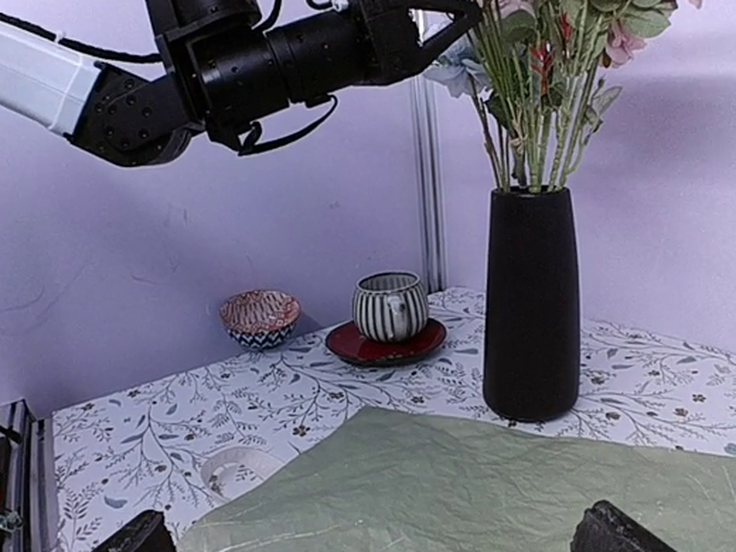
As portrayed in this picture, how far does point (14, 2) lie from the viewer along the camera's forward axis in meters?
0.440

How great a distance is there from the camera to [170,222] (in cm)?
63.3

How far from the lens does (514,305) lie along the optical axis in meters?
0.407

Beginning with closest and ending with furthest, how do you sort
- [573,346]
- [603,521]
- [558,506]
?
[603,521]
[558,506]
[573,346]

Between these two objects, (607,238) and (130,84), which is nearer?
(130,84)

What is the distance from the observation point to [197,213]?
0.654 m

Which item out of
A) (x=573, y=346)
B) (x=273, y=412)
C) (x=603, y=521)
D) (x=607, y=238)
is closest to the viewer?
(x=603, y=521)

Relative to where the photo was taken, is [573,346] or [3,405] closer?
[573,346]

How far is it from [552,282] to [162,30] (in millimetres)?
357

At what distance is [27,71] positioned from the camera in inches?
9.66

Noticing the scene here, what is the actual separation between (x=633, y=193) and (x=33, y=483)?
30.53 inches

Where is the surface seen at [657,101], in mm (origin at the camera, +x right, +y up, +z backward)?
(363, 223, -506)

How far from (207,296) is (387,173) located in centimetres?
37.4

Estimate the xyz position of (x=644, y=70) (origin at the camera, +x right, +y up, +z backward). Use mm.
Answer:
(350, 265, -506)

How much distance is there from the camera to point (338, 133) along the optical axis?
767 millimetres

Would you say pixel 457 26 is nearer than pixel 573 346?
Yes

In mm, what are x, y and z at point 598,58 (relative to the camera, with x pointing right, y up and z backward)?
(194, 185, -349)

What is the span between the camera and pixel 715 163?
0.463m

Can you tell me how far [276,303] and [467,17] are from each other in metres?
0.518

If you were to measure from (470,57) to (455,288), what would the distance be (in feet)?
1.803

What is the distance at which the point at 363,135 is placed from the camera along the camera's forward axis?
793 millimetres

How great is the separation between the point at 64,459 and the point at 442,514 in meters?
0.378

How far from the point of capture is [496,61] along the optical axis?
0.347 meters
